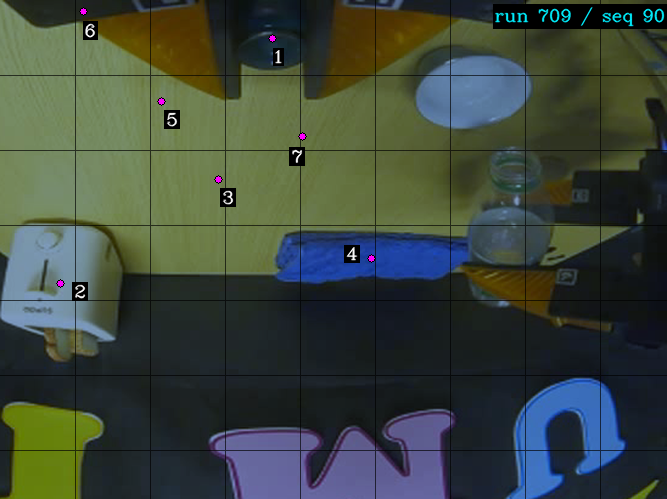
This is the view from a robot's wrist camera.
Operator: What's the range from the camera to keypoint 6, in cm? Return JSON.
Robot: {"result_cm": 5.2}
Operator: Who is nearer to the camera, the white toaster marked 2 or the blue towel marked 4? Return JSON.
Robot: {"result": "white toaster"}
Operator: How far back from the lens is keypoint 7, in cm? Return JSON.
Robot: {"result_cm": 29.9}
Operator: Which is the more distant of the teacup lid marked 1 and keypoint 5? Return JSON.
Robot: {"result": "keypoint 5"}
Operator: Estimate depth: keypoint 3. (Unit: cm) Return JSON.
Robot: {"result_cm": 34.4}
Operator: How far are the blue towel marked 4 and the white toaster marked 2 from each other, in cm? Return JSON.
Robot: {"result_cm": 45.0}
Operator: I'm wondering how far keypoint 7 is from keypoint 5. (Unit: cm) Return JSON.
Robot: {"result_cm": 12.3}
